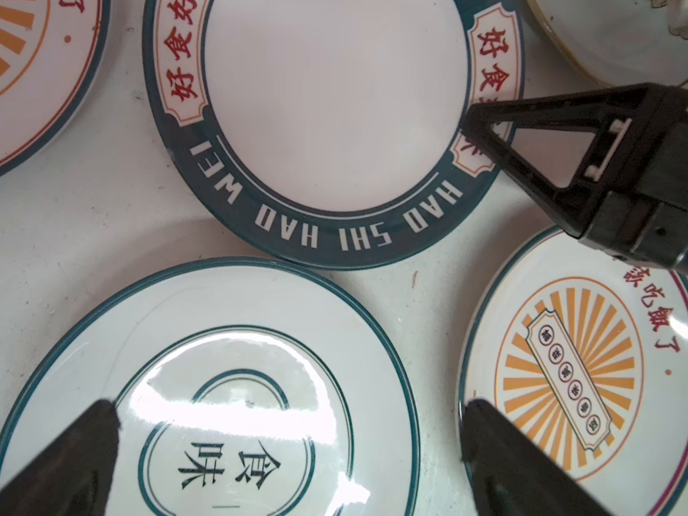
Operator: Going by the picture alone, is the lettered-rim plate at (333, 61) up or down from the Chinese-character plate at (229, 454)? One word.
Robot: up
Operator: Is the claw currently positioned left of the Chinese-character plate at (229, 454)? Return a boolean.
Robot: false
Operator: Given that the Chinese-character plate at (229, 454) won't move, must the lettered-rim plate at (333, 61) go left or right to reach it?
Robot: left
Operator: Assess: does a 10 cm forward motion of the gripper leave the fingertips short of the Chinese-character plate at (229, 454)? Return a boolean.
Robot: false
